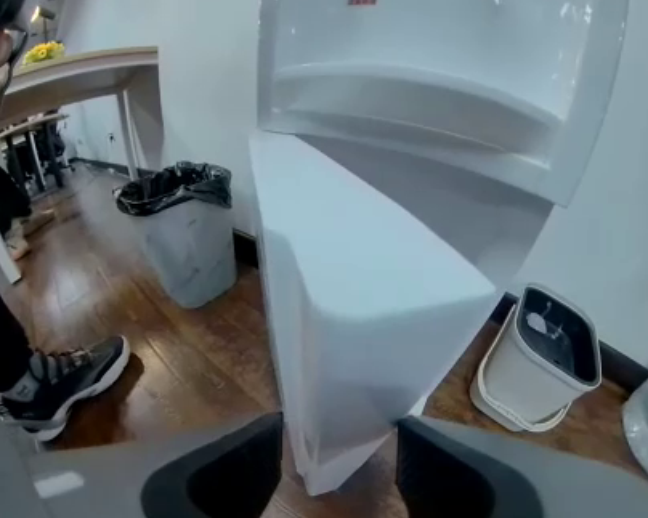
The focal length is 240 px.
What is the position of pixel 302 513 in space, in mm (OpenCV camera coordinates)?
(-38, 339, 219)

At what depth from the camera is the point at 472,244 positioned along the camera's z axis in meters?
0.212

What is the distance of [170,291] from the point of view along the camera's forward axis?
52.3cm

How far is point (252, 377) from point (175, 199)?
1.168ft

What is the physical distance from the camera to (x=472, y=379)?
0.390 metres

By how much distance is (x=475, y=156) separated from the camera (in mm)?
148

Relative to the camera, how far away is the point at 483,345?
17.78 inches

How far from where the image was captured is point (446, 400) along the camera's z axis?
14.21 inches

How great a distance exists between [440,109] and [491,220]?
0.366 ft

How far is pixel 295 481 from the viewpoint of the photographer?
25.4 cm

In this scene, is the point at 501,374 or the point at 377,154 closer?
the point at 377,154

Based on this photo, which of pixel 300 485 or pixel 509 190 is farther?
pixel 300 485

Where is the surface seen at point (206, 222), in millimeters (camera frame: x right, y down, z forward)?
(-248, -82, 494)

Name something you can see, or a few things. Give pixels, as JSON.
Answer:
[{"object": "water dispenser", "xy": [443, 40]}]

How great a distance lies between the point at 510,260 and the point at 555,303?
12.47 inches

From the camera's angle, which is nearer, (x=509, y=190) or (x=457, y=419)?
(x=509, y=190)

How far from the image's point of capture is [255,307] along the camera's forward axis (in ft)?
1.793

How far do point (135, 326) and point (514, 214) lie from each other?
0.718 meters
